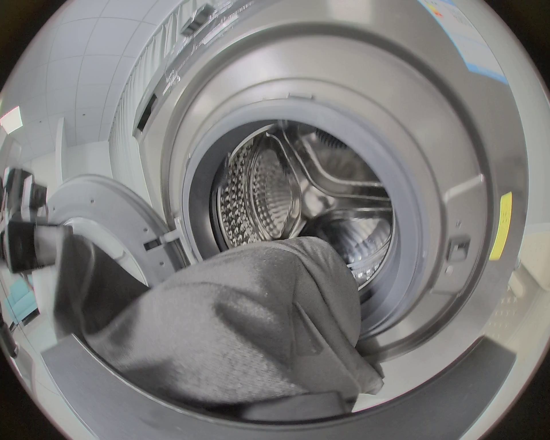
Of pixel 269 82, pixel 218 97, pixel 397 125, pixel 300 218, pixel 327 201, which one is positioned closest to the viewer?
pixel 397 125

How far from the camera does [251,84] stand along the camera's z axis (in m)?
0.113

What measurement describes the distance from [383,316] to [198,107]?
32.8cm

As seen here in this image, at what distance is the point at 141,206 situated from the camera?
214 mm

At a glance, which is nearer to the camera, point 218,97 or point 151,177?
point 218,97

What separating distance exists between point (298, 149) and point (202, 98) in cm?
30.3

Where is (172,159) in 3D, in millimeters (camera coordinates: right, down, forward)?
(-173, -100, 207)

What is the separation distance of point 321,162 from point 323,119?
0.301 meters

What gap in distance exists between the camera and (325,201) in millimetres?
395

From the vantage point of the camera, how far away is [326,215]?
0.414m

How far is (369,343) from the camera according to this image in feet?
0.451

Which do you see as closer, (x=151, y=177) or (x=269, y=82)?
(x=269, y=82)

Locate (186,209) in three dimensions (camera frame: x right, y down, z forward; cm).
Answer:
(-14.6, -1.7, 22.0)

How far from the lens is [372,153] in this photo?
0.291 ft

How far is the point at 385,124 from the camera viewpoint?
80 millimetres

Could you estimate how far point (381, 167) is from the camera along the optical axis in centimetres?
8.9

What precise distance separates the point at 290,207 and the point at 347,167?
0.201 m

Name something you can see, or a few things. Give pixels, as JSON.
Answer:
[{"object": "garment", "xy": [241, 326]}]
